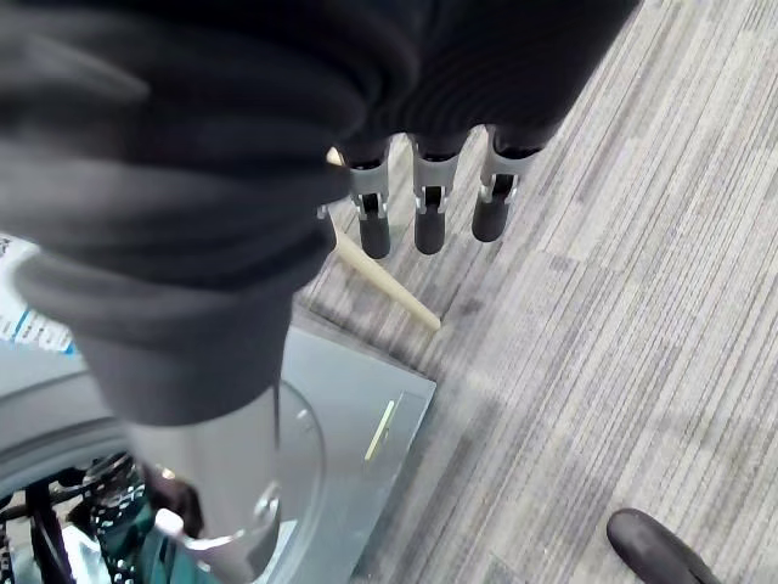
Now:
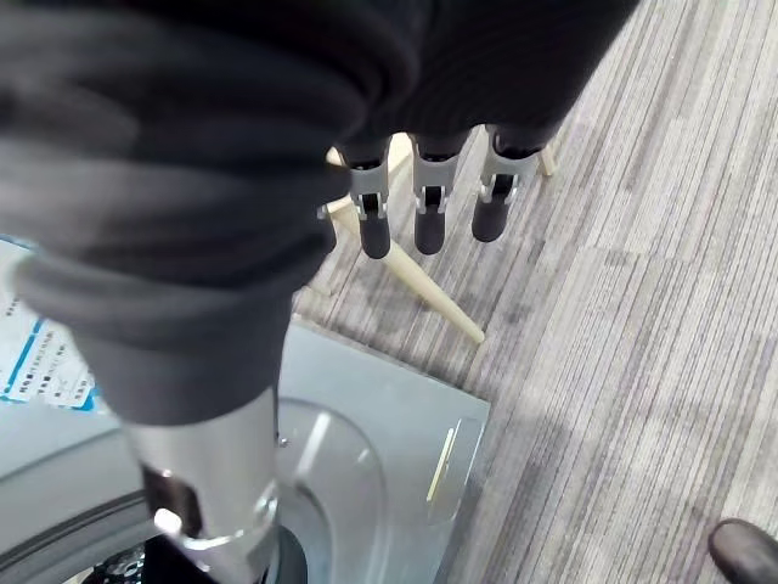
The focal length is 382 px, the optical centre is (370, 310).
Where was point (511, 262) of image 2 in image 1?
[471, 259]
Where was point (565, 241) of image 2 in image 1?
[520, 244]
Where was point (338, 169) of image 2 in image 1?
on the gripper
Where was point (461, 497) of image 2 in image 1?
[402, 461]
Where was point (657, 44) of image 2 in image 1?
[627, 62]
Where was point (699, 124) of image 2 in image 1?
[650, 145]
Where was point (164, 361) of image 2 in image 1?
on the gripper
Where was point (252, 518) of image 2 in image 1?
on the gripper
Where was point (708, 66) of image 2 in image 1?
[668, 89]
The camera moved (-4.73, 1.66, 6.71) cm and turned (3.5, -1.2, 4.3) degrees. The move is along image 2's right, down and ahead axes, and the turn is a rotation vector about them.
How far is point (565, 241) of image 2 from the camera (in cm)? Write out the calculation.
Match in image 1: (520, 244)
Lens distortion: small
With the camera's turn undone = (520, 244) rotated by (-3.5, 1.2, -4.3) degrees = (523, 256)
Parallax in x = 523 - 565 = -42 px
Pixels from centre = 523 - 370 = 153 px
Depth = (focal length * move right - pixels from centre * move ahead) / parallax = (382 * (-4.73) - 153 * 6.71) / (-42) = (-1806.86 - 1026.63) / (-42) = -2833.49 / (-42) = 67.5 cm
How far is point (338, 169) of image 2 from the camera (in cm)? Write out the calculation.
Match in image 1: it moves with the camera, so can't triangulate
Depth: about 6.4 cm
